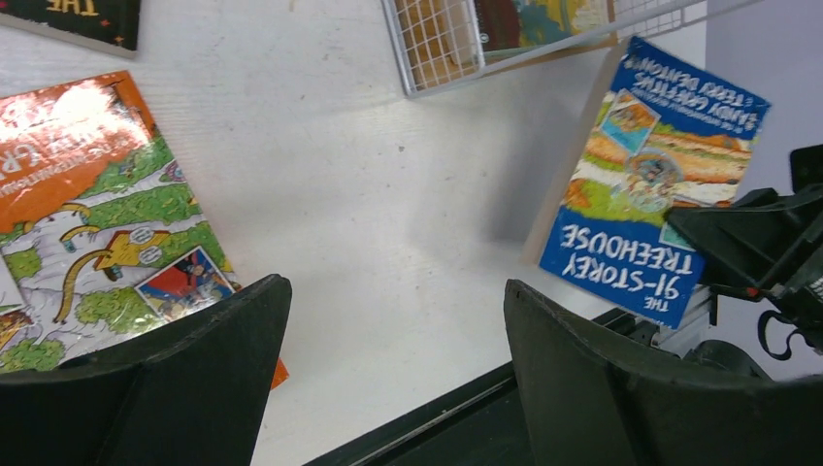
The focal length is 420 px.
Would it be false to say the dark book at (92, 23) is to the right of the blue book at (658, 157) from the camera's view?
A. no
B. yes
B
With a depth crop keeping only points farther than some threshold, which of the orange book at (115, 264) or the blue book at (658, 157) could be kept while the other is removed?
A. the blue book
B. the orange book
A
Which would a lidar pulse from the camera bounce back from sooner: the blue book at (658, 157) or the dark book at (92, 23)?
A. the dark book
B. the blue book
A
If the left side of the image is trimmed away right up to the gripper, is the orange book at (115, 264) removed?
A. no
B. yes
B
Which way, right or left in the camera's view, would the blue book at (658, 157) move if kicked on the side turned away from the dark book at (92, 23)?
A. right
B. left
B
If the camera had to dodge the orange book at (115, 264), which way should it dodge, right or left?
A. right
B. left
A
